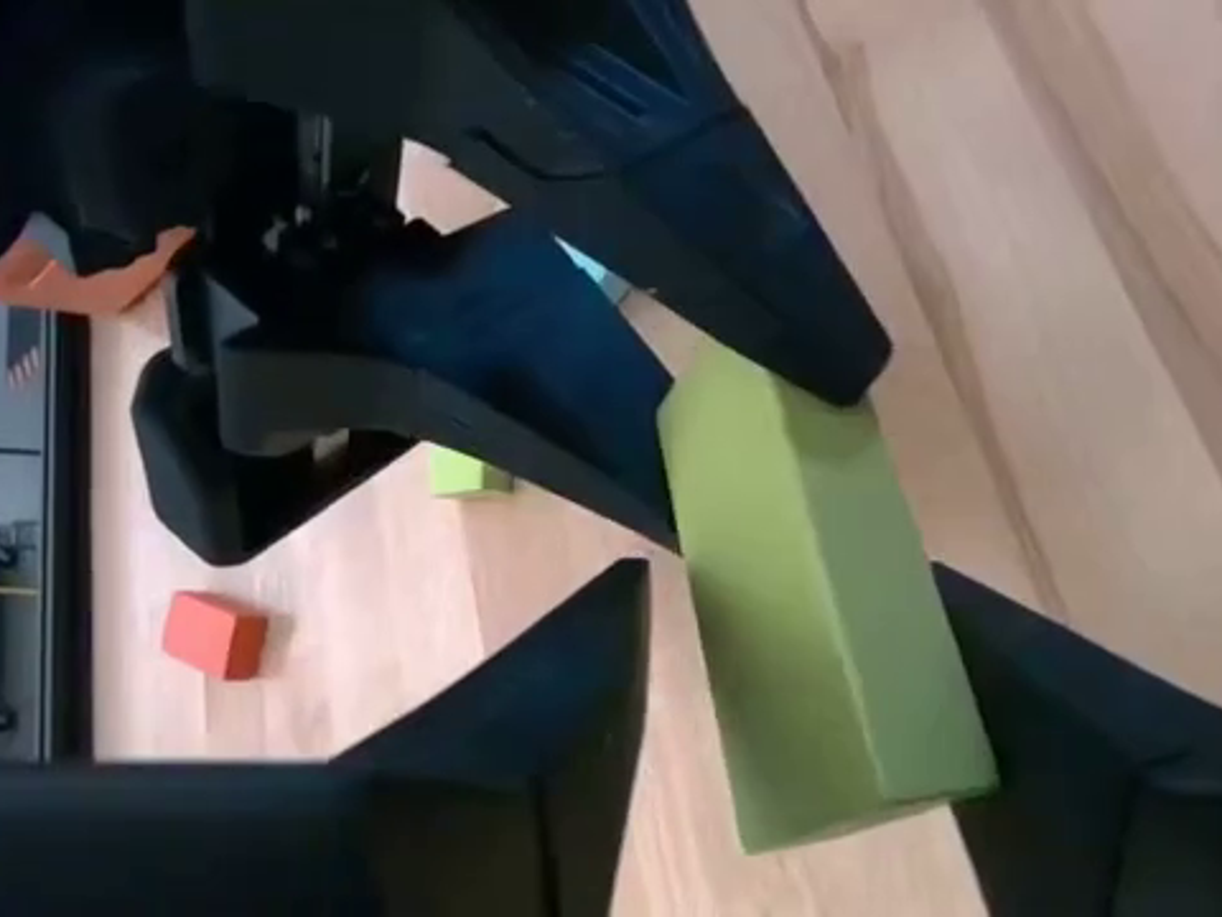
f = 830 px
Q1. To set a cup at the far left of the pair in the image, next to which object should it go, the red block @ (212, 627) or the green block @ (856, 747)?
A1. the red block

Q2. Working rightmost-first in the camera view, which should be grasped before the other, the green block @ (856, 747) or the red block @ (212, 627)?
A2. the green block

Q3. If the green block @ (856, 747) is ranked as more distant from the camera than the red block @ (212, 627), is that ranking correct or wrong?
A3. wrong

